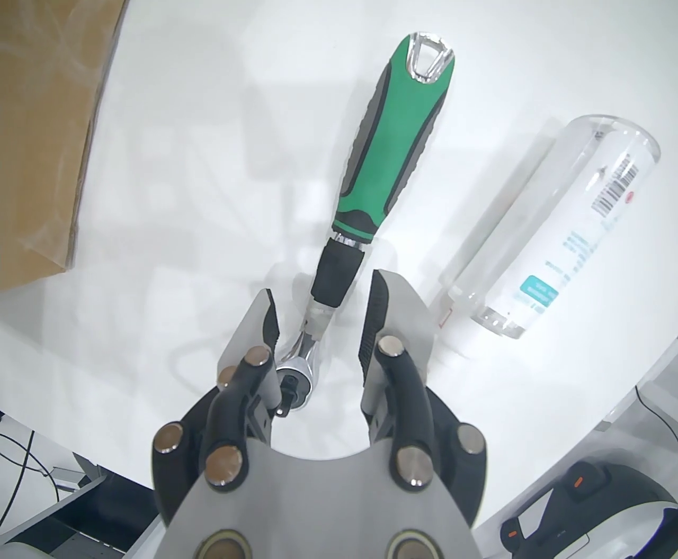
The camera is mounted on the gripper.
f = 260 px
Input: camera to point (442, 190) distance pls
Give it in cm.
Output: Approximately 13.1 centimeters.
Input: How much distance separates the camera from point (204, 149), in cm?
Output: Approximately 13.3 centimeters.
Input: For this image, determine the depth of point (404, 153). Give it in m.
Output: Approximately 0.103 meters.
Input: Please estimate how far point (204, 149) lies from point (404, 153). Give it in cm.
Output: Approximately 10.4 centimeters.
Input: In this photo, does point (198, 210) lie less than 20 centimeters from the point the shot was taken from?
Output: Yes.
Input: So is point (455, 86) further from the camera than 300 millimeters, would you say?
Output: No.
